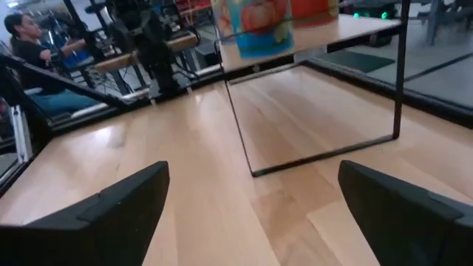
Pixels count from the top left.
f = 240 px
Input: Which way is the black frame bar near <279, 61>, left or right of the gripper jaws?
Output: That's right.
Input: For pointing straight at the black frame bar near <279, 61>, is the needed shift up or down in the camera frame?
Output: Go up.
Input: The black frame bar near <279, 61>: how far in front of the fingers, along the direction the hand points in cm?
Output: Estimated 17 cm.
